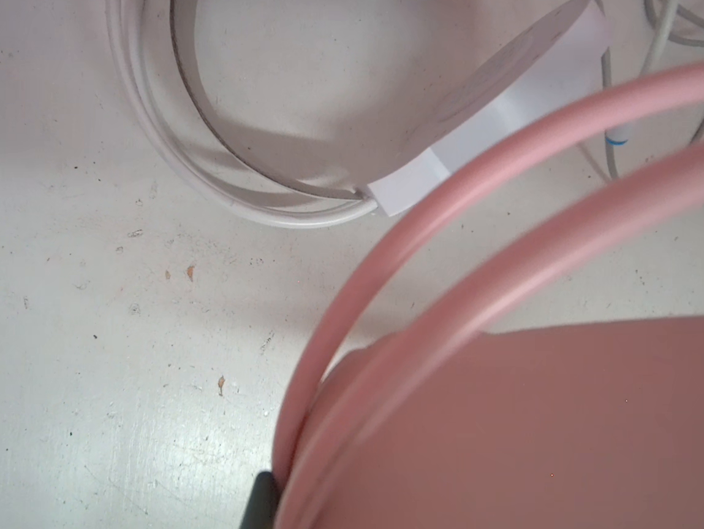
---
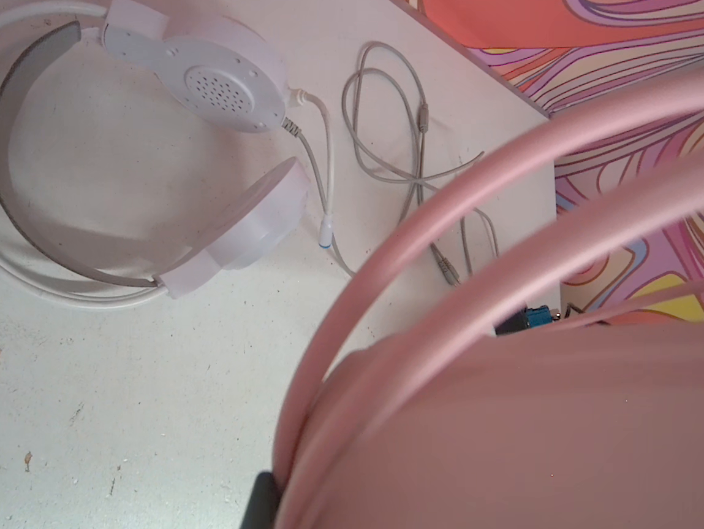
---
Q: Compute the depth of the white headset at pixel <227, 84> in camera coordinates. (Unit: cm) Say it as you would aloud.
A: Twenty-seven centimetres.
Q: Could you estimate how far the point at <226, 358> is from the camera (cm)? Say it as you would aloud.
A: Thirty-three centimetres.
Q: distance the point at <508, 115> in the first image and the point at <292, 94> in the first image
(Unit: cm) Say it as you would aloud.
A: Twelve centimetres.
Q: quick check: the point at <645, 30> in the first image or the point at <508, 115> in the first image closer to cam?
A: The point at <508, 115> in the first image.
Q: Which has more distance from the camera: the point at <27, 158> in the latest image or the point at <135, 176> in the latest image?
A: The point at <135, 176> in the latest image.
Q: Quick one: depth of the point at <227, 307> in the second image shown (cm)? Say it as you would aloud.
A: Thirty-three centimetres.
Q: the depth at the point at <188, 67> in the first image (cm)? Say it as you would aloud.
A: Twenty centimetres.
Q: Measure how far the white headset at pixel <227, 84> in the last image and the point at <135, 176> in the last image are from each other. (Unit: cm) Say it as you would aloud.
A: Nine centimetres.
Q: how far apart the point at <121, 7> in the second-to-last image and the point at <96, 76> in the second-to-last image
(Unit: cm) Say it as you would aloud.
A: Four centimetres.
